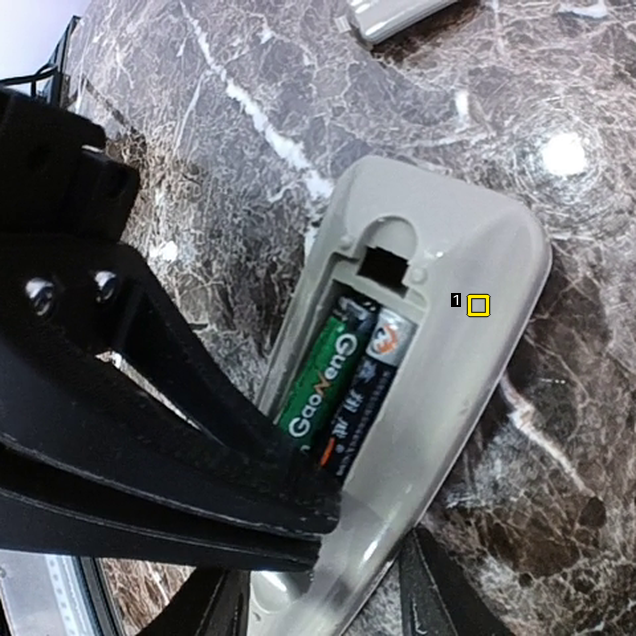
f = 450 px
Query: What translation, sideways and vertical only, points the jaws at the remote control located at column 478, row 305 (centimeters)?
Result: right: 3 centimeters / up: 6 centimeters
